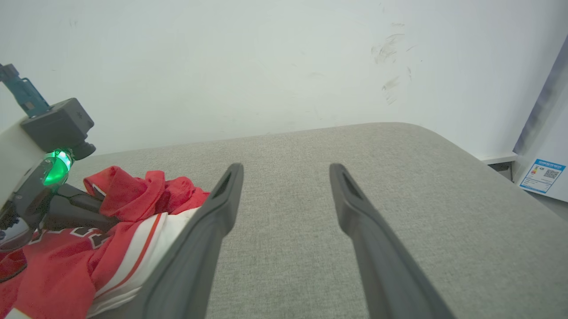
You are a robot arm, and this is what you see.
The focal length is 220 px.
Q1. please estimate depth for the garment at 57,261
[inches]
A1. 5.6 inches

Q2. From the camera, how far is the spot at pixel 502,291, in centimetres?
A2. 15.9 centimetres

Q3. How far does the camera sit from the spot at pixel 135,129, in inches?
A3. 23.5 inches

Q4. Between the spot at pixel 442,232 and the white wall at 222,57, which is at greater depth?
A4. the white wall at 222,57

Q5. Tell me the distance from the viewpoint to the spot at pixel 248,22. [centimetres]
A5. 49.3 centimetres

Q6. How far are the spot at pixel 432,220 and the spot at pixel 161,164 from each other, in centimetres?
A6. 38.7 centimetres

